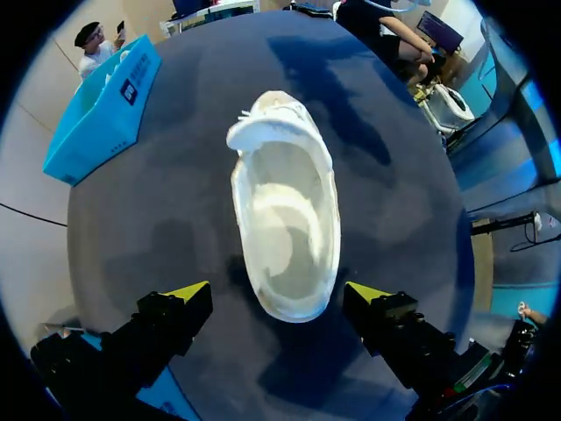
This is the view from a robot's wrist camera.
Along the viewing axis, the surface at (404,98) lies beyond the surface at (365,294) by 214 millimetres.
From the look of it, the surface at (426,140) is 270 millimetres from the camera.
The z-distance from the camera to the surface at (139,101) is 276 millimetres.
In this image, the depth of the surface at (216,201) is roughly 251 millimetres.
